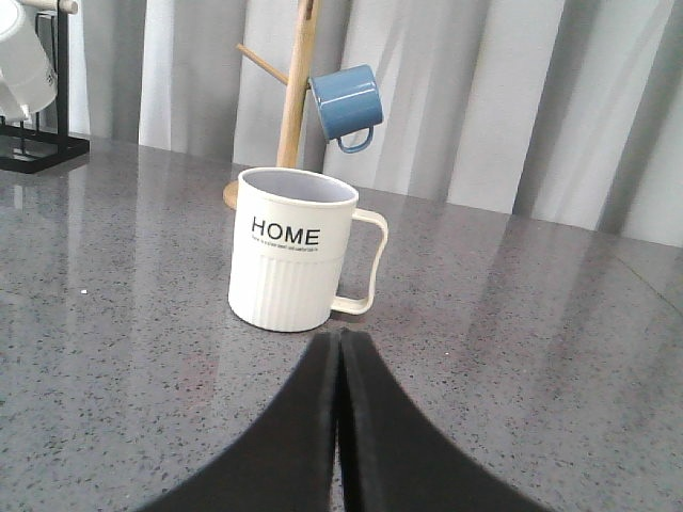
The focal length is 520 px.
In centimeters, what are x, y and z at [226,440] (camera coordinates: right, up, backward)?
(-5.5, -9.6, -25.9)

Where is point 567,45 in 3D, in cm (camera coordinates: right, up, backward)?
(29.5, 25.5, -68.2)

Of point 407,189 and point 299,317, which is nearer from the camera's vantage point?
point 299,317

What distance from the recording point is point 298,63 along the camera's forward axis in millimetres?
564

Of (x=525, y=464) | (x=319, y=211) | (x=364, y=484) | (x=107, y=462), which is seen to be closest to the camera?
(x=364, y=484)

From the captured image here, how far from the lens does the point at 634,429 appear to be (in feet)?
1.084

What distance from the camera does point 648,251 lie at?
715 mm

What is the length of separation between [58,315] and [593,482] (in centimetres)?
32.4

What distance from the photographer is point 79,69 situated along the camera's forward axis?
2.409 feet

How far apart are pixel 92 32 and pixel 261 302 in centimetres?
57.7

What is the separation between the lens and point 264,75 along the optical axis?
2.427 ft

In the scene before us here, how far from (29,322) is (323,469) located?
313mm

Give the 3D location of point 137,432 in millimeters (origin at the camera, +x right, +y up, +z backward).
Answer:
(-97, -91, -254)

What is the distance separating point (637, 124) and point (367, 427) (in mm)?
776

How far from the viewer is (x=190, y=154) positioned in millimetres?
781

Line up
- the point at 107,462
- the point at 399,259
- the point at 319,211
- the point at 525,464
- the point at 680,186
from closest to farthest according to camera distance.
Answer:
the point at 107,462
the point at 525,464
the point at 319,211
the point at 399,259
the point at 680,186

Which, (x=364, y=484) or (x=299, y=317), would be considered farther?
(x=299, y=317)

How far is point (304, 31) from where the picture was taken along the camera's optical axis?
550 millimetres

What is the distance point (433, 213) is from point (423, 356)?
1.174 ft

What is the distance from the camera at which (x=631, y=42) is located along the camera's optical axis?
66.3cm

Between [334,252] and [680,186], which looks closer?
[334,252]

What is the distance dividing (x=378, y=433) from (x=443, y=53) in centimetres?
69.7

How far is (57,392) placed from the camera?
271 millimetres
